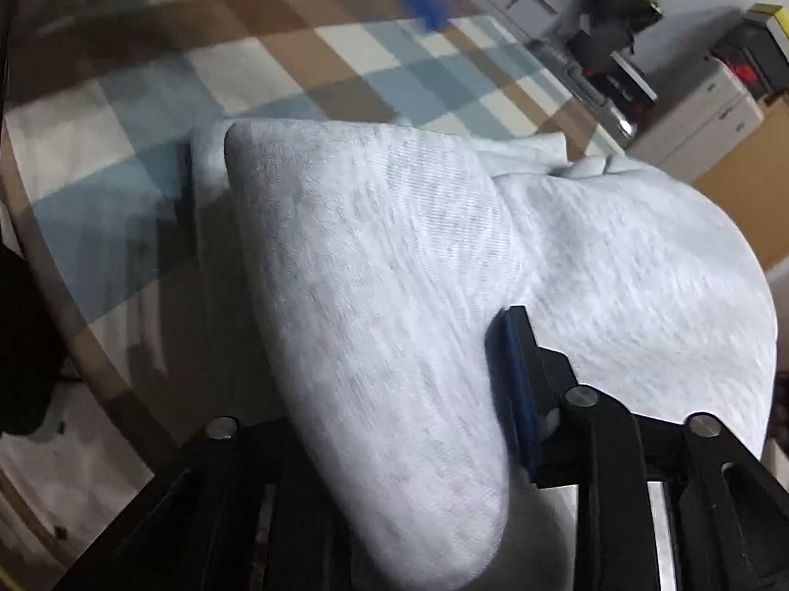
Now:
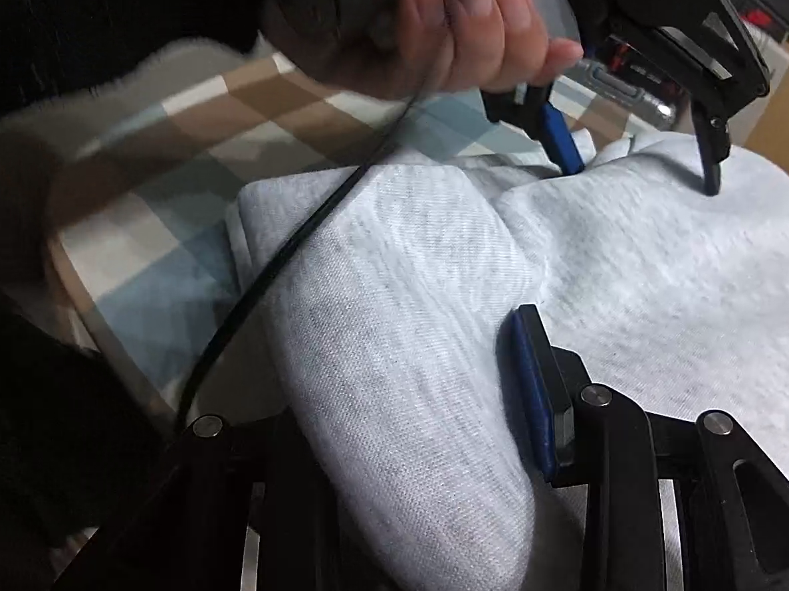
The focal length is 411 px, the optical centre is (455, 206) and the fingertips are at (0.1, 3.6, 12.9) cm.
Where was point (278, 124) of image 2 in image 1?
[264, 45]
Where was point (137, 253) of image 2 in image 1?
[85, 154]
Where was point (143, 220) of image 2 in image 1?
[97, 117]
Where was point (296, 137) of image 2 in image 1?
[280, 65]
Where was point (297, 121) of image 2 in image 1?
[283, 47]
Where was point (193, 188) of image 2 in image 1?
[159, 92]
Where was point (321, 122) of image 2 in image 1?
[306, 54]
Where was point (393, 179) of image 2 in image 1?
[406, 144]
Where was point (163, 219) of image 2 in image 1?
[122, 121]
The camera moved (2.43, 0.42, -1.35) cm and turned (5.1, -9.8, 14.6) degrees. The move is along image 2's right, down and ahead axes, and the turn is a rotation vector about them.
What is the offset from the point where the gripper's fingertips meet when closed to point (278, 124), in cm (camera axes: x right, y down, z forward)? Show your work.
Same point in image 1: (264, 45)
Lens distortion: too large to triangulate
Depth ~ 28.6 cm
Right of the camera ~ -13.5 cm
Down from the camera ~ -6.2 cm
From the fingertips = (right, down, depth) - fingertips = (-13.5, -6.2, 28.6) - (0.1, 3.6, 12.9) = (-13.6, -9.8, 15.7) cm
Between the fingers? no
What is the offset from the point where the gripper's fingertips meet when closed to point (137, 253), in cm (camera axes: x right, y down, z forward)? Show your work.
Same point in image 1: (85, 154)
Lens distortion: too large to triangulate
Depth ~ 16.7 cm
Right of the camera ~ -16.7 cm
Down from the camera ~ 2.5 cm
From the fingertips = (right, down, depth) - fingertips = (-16.7, 2.5, 16.7) - (0.1, 3.6, 12.9) = (-16.8, -1.1, 3.8) cm
Between the fingers? no
